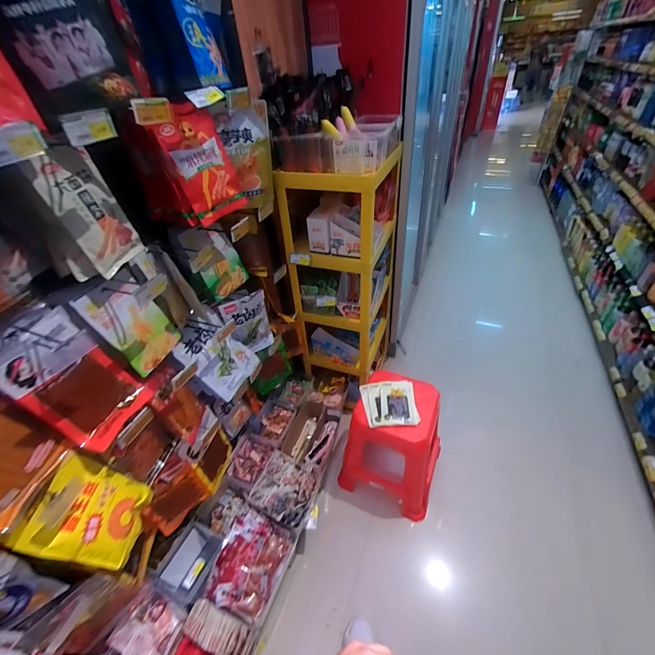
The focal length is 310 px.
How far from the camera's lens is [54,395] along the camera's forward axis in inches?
25.81

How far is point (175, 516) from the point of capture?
102.3cm

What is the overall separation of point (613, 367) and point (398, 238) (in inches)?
57.20

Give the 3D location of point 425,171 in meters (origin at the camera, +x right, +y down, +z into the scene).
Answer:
(0.603, -0.958, 1.936)

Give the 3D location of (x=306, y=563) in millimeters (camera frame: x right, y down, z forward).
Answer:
(-86, 978, 1303)

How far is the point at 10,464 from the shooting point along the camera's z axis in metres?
0.61

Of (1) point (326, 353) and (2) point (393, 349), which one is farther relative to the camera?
(2) point (393, 349)

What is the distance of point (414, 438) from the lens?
3.731ft

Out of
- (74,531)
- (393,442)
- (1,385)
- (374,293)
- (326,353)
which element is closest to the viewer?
(1,385)

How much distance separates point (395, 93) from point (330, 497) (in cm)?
170.6

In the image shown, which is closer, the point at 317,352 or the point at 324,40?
the point at 324,40

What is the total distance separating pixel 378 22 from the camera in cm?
108.8

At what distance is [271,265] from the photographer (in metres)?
1.26

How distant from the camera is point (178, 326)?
0.97 metres

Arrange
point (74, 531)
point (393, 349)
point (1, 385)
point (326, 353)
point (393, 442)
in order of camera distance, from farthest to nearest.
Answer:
point (393, 349)
point (326, 353)
point (393, 442)
point (74, 531)
point (1, 385)

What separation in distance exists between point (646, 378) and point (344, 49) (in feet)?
6.54

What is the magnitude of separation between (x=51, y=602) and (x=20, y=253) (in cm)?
76.6

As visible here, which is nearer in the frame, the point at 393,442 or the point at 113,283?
the point at 113,283

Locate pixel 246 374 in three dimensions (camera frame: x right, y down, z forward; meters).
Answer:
(-0.293, 0.169, 1.134)

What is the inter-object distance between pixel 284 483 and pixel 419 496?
1.818 ft

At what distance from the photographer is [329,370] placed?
1727mm

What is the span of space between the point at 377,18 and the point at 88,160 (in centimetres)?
106.8

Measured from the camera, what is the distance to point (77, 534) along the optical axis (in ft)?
2.16
